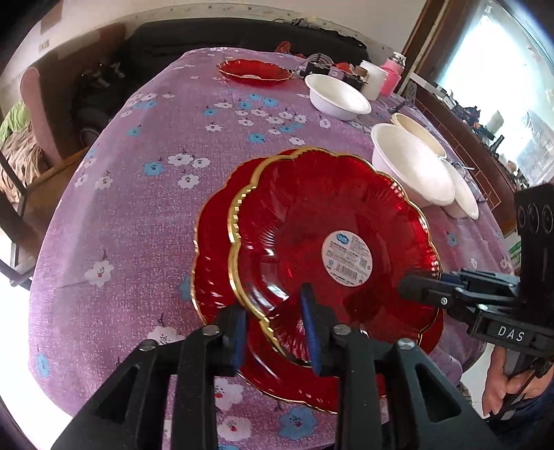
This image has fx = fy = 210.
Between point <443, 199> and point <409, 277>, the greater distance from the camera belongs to point <443, 199>.
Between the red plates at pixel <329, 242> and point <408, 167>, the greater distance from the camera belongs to point <408, 167>.
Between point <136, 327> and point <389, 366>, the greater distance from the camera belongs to point <136, 327>.
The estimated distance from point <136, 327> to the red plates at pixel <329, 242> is 0.15 metres.
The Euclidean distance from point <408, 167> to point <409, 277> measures 0.25 metres.
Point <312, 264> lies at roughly 0.14 metres from the camera.
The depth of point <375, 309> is 0.14 metres.
